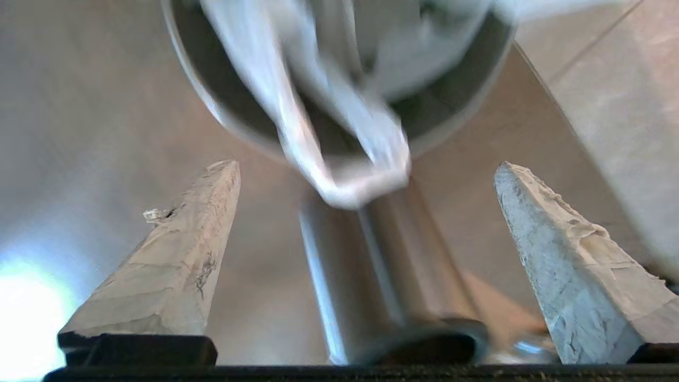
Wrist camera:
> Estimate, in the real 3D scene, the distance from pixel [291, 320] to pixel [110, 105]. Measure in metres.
0.621
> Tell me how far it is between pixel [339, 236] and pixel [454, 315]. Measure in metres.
0.210
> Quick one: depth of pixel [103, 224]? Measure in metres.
0.591
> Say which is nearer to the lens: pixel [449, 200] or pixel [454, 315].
pixel [454, 315]
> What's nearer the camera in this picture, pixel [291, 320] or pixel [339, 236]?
pixel [339, 236]
